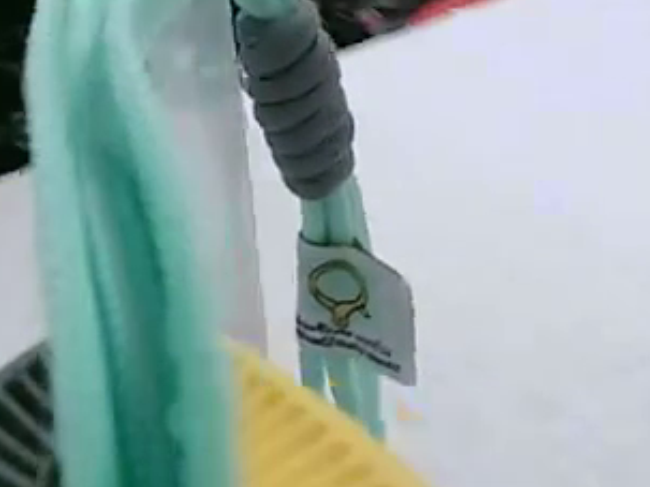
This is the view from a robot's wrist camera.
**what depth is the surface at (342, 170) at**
19.8 cm.

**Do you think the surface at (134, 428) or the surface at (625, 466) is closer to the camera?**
The surface at (134, 428).

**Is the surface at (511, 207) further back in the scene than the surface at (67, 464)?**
Yes.

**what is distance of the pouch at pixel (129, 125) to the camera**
11.1 cm.

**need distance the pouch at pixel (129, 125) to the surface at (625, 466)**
29.3 cm.

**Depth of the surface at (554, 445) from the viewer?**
37.2 cm.

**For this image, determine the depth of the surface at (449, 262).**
46.6 cm.

